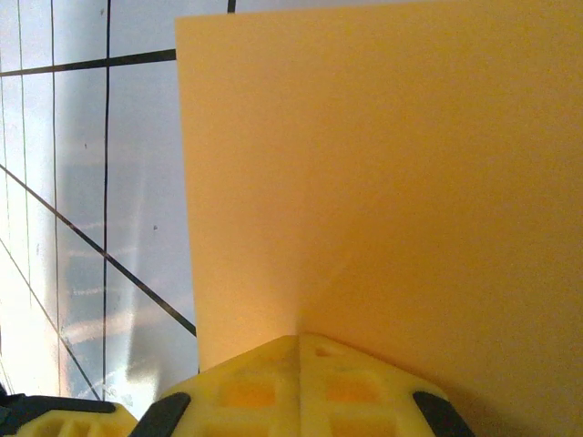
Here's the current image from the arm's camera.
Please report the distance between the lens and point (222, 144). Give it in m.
0.098 metres.

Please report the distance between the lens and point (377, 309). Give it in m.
0.076 metres.

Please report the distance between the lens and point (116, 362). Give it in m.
0.199 metres.

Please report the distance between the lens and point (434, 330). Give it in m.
0.068 metres.

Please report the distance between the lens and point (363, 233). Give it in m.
0.075 metres.

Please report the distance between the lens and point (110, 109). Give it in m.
0.177 metres.

